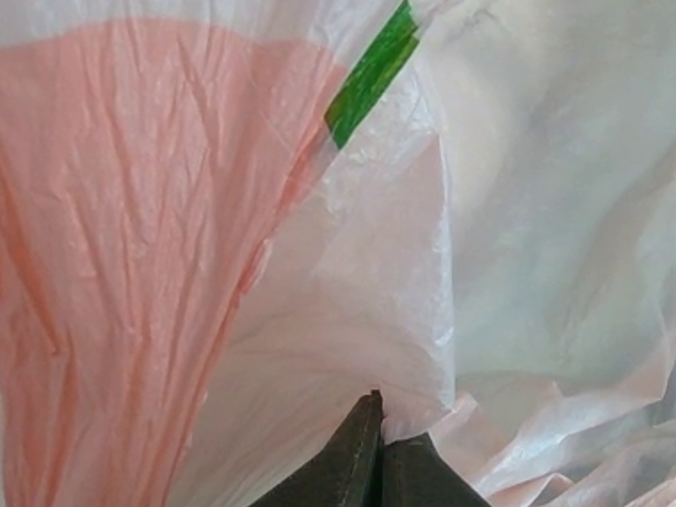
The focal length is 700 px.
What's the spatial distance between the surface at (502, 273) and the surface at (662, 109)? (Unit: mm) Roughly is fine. 83mm
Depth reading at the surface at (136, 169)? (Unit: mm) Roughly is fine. 178mm
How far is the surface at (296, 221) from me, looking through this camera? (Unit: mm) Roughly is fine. 190mm
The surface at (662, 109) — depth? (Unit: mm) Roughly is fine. 240mm
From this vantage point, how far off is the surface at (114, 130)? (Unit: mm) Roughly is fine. 177mm
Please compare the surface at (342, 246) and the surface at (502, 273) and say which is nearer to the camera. the surface at (342, 246)
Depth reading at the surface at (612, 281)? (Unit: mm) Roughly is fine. 230mm
